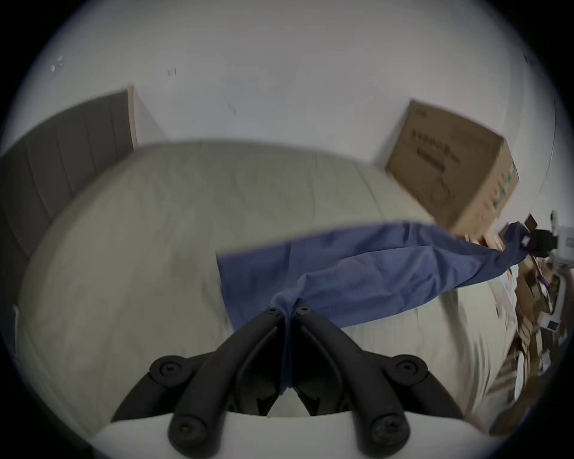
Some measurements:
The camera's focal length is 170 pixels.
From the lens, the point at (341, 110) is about 68.5 centimetres away.
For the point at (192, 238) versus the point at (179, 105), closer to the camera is the point at (192, 238).
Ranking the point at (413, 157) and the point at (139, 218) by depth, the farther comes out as the point at (413, 157).
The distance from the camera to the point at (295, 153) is 64.1 centimetres.
